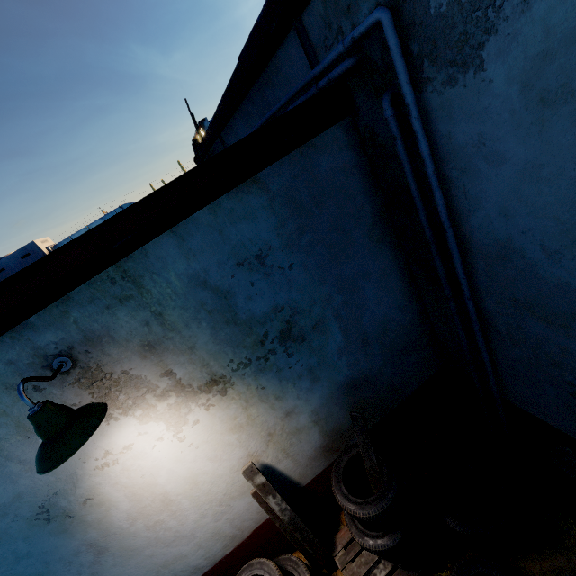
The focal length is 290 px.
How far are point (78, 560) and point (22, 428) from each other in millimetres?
1461

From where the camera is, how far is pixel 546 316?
2.05 m

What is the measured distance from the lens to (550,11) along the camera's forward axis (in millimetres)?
1165

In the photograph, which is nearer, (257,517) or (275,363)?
(275,363)

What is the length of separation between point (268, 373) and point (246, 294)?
0.85 metres

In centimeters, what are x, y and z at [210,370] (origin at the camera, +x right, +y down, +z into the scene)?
(-70, 74, 257)

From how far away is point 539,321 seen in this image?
213 centimetres

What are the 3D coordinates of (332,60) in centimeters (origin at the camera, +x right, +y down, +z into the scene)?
(33, -167, 211)

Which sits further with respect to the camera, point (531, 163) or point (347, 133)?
point (347, 133)

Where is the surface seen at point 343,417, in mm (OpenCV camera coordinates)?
(638, 1490, 3322)

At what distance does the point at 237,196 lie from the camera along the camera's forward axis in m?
2.28

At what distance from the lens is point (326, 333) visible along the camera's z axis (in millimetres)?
2934

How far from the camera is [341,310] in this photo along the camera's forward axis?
293cm

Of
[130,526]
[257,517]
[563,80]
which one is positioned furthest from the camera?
[257,517]

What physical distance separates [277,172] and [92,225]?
295 inches

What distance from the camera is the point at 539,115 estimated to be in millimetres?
1397

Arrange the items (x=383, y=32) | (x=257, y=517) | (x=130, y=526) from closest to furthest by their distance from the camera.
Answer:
(x=383, y=32) → (x=130, y=526) → (x=257, y=517)

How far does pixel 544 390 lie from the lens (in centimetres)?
253

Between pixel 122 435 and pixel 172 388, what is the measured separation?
1.81 feet

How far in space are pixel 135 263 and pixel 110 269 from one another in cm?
17

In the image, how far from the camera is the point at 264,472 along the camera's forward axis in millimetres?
3102

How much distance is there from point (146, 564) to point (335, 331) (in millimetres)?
2974

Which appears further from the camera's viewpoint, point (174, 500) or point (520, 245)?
point (174, 500)
